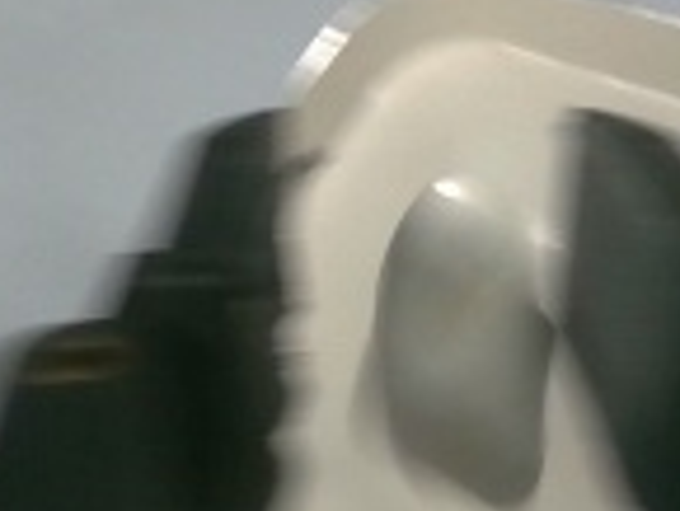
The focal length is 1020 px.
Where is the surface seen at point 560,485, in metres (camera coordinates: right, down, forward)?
(0.040, 0.041, 0.189)

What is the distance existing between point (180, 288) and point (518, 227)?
141 millimetres

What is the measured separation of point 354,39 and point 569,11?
5.1 cm

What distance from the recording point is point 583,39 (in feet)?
0.73

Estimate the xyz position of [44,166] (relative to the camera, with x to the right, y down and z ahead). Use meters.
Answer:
(-0.083, -0.025, 0.285)

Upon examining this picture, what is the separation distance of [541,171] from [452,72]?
0.123 feet

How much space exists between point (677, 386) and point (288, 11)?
0.22m

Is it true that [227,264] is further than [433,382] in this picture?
No

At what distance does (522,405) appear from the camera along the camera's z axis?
0.644ft

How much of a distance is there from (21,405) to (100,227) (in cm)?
19.6

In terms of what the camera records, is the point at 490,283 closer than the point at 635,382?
No

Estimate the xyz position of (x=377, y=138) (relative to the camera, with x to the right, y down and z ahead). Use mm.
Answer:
(9, -28, 242)

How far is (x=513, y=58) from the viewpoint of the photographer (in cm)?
23.6

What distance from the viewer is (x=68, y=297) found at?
10.15 inches

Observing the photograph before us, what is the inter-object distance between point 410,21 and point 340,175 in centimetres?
4.1

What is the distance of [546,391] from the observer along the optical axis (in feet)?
0.65

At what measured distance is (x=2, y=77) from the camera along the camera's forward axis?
0.31 meters

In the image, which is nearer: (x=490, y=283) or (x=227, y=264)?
(x=227, y=264)

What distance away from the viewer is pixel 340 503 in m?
0.20

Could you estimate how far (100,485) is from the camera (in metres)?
0.07

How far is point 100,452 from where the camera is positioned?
0.221ft
